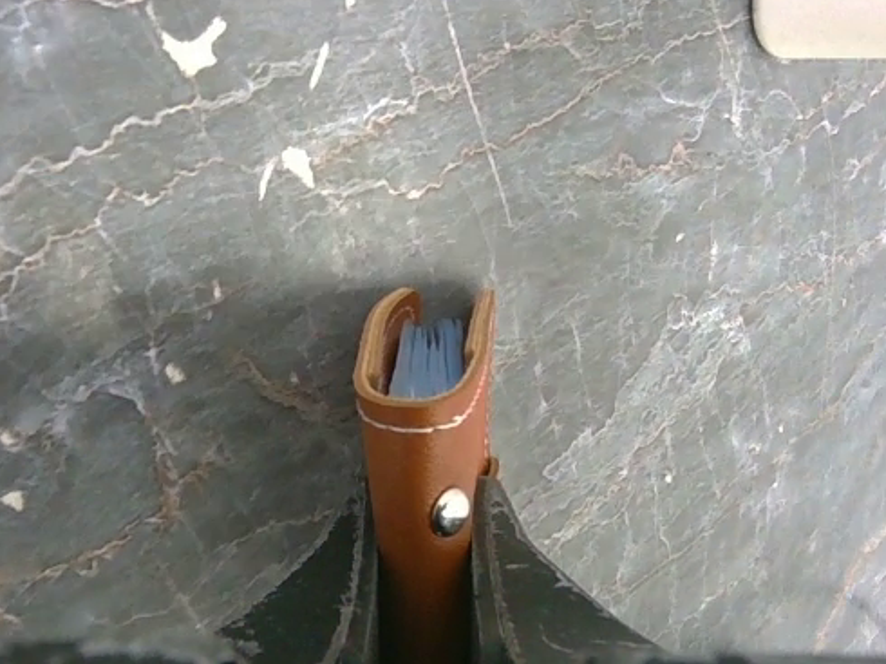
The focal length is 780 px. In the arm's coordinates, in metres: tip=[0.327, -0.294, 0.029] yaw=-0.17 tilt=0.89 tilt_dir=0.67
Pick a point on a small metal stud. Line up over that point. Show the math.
Small metal stud: pixel (451, 509)
Spot straight below the gripper: (367, 467)
Error right in the image ~ -0.023 m (measured parallel to the ground, though from here the point appears right of the landing spot)
Error up in the image ~ 0.014 m (measured parallel to the ground, though from here the point appears below the landing spot)
Image right, in the arm's axes = (cos(yaw), sin(yaw)) = (cos(-0.17), sin(-0.17)) = (0.986, -0.169)
Image up, in the arm's axes = (-sin(yaw), cos(yaw)) = (0.169, 0.986)
Move = error right * image right + error up * image up = -0.023 * (0.986, -0.169) + 0.014 * (0.169, 0.986) = (-0.020, 0.018) m
Target = tip + move = (0.327, -0.294) + (-0.020, 0.018) = (0.307, -0.276) m
Distance to move = sqrt((-0.020)**2 + 0.018**2) = 0.027 m
Lined up before the move (within 0.02 m)? 0.027 >= 0.02, so no
